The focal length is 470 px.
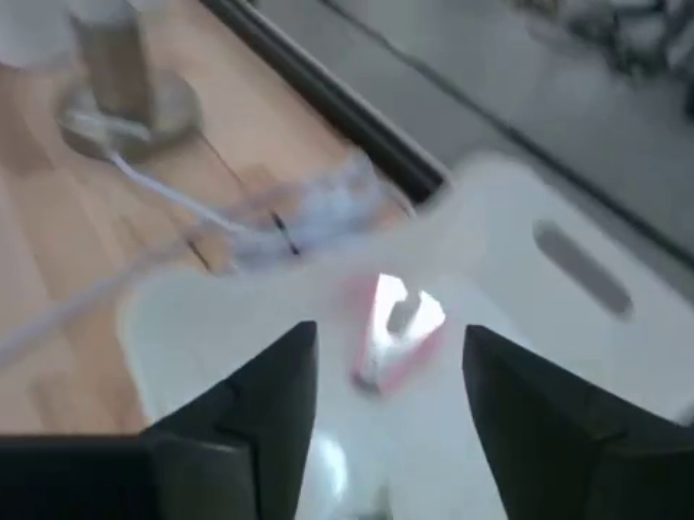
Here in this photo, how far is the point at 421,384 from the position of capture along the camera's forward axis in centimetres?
23.6

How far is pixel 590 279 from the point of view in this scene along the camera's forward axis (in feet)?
0.721

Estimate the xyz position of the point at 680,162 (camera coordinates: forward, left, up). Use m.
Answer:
(1.966, -1.403, 0.411)

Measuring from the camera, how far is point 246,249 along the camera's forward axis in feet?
0.816

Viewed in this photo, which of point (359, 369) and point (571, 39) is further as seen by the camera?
point (571, 39)

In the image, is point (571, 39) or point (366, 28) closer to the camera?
point (366, 28)

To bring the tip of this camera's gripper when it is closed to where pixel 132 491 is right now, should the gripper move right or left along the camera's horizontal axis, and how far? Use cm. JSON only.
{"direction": "left", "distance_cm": 2.7}

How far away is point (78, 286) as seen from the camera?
10.07 inches

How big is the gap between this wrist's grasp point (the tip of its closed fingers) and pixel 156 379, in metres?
0.096

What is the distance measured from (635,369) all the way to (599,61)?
9.253 feet

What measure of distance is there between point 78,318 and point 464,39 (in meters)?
2.652

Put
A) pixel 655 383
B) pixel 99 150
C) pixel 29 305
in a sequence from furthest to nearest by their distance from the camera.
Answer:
pixel 99 150, pixel 29 305, pixel 655 383

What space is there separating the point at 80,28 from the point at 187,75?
0.115 meters

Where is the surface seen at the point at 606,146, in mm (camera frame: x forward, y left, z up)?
(1983, -1099, 480)

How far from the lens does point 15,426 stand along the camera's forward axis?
0.207 m

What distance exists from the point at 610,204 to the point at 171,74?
1.775 meters

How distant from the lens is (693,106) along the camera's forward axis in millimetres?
2212

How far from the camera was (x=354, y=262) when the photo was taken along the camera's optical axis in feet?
0.764

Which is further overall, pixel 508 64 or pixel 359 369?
pixel 508 64

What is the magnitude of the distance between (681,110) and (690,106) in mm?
43

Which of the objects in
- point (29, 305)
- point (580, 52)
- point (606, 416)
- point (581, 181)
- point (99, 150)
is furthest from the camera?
point (580, 52)

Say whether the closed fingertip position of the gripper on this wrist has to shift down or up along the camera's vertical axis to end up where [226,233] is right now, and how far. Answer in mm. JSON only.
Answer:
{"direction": "up", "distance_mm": 35}

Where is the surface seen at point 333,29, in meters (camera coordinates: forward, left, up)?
(2.374, 0.070, 1.164)

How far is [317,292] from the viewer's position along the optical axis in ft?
0.756

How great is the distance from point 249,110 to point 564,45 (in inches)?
107.91

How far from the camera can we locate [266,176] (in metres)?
0.329

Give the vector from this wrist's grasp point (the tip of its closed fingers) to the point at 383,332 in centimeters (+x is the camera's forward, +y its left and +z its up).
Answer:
(12.7, -0.8, -1.8)
